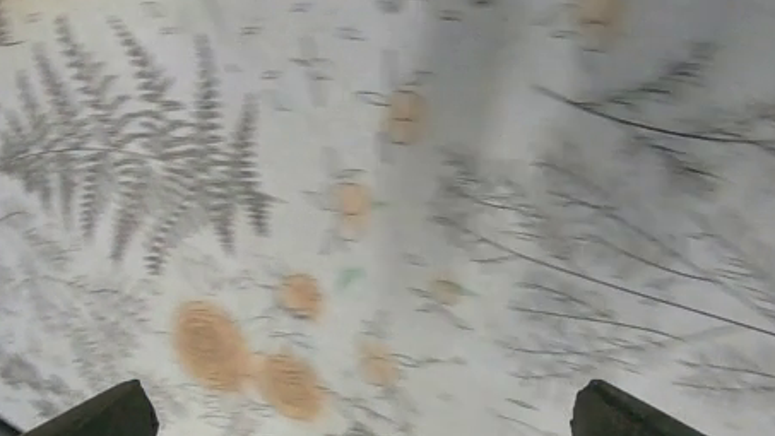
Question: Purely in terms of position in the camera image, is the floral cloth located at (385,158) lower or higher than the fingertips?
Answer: higher

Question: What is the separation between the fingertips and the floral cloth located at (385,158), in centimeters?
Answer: 10.2

